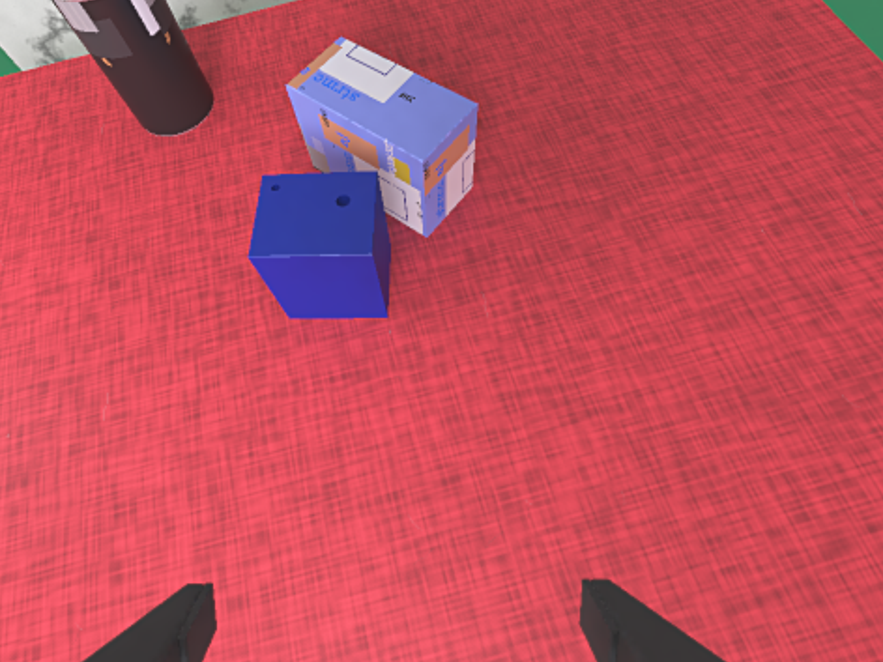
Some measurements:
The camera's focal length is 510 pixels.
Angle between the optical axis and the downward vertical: 23°
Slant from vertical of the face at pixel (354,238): 90°
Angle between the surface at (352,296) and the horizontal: 90°
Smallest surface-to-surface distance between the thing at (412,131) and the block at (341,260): 20 mm
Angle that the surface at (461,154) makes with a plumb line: 0°
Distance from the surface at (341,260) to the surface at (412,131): 92 mm
